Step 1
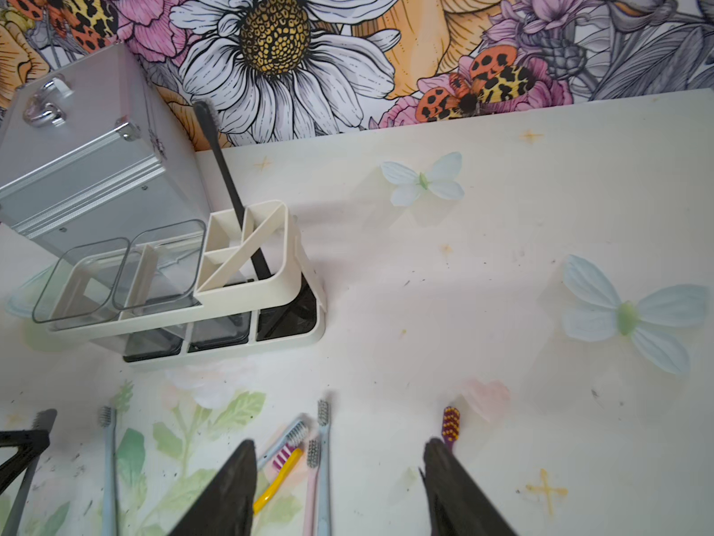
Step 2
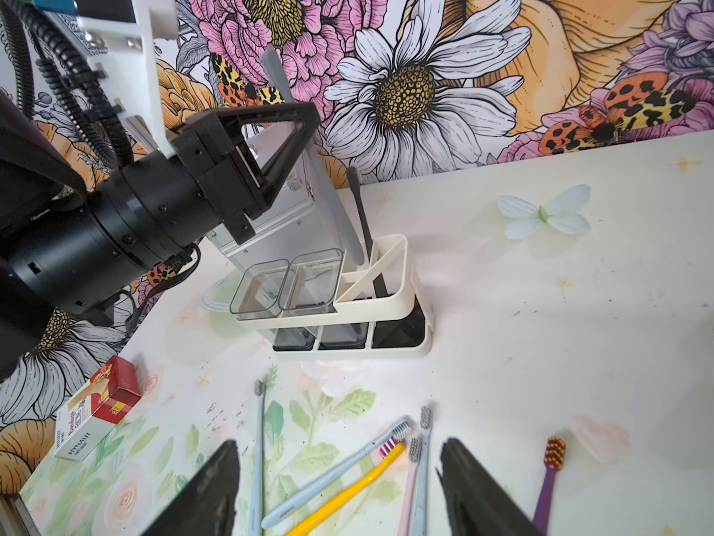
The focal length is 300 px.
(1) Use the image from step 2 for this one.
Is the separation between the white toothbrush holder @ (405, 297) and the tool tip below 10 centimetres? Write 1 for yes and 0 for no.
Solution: 0
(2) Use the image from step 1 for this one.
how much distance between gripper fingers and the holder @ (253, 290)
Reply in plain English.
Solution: roughly 14.8 centimetres
